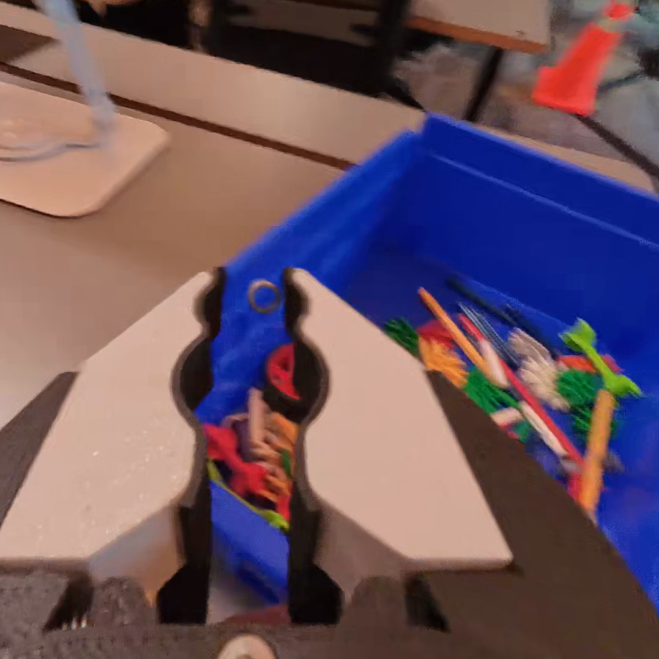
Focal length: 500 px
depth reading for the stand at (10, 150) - 0.39 m
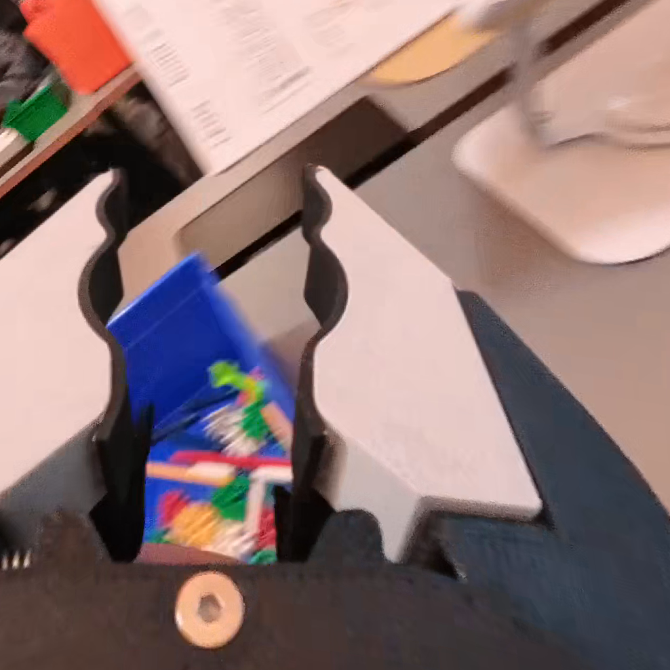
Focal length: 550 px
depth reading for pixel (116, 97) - 1.46 m
